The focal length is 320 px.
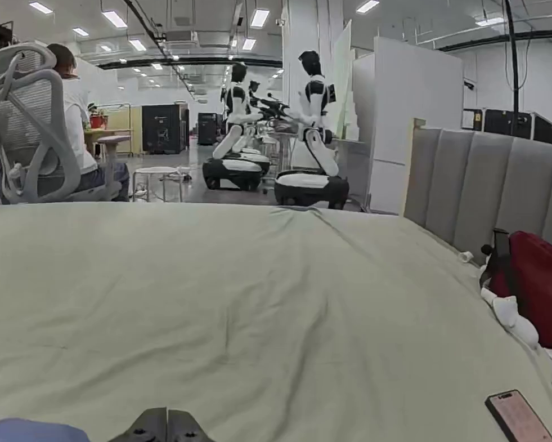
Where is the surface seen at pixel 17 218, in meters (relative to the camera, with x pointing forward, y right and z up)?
(0.787, -0.809, 0.036)

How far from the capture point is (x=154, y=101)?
22.191ft

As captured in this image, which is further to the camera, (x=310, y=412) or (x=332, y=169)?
(x=332, y=169)

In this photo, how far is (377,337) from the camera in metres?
0.446

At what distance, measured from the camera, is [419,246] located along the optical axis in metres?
0.889

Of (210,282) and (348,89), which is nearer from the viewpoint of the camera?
(210,282)

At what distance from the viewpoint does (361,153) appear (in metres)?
3.405

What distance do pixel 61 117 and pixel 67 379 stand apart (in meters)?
1.166

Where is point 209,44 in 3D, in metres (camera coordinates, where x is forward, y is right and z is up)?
(7.163, -1.319, 4.378)

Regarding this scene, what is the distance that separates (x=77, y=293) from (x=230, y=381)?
1.003 ft

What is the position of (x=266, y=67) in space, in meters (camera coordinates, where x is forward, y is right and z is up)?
(7.300, -0.010, 3.667)

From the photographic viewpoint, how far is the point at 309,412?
29.5cm

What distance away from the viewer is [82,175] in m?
1.262

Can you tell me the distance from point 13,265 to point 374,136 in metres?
3.103

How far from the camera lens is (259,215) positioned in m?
1.003

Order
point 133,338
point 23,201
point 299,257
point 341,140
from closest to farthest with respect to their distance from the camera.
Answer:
point 133,338 → point 299,257 → point 23,201 → point 341,140

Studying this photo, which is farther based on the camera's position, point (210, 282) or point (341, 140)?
point (341, 140)

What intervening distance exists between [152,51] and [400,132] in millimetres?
6413

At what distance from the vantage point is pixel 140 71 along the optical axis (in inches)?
260.32

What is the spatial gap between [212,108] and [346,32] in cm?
452.8

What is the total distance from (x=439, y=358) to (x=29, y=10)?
8444 mm

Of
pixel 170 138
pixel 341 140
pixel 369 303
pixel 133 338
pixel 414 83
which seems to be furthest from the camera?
pixel 170 138

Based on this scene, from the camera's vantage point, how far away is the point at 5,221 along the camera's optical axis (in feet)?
2.501
